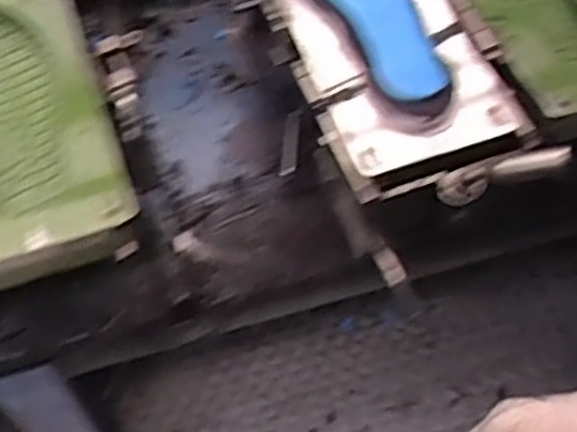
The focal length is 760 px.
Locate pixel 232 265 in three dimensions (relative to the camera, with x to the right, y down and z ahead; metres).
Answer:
(-0.062, 0.055, 0.859)

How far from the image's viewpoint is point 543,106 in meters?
0.774

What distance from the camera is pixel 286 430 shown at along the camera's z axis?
1443mm

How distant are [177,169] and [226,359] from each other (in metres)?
0.682

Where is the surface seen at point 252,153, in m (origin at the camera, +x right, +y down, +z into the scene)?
(-0.046, -0.079, 0.952)

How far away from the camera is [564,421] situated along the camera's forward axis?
1.642 feet

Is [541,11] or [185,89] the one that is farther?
[185,89]

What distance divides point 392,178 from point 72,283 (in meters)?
0.357

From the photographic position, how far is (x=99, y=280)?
2.698 feet

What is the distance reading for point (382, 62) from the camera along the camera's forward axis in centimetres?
77.3

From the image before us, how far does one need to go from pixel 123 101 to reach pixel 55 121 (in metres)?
0.082

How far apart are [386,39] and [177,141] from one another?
1.026 feet

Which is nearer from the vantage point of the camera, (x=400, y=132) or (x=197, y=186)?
(x=400, y=132)

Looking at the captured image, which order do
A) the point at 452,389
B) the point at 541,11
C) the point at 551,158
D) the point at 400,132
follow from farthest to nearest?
the point at 452,389 → the point at 541,11 → the point at 400,132 → the point at 551,158

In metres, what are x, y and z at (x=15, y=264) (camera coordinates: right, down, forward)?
(-0.241, 0.043, 0.674)

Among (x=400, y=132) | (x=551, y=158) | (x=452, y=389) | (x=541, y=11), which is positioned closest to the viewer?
(x=551, y=158)

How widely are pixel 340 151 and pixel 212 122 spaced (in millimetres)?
278

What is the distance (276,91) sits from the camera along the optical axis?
100.7cm

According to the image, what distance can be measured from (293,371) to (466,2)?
0.881 metres

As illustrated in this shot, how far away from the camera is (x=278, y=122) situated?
993 millimetres

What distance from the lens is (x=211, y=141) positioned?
3.150 feet

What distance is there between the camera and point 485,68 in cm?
80.3
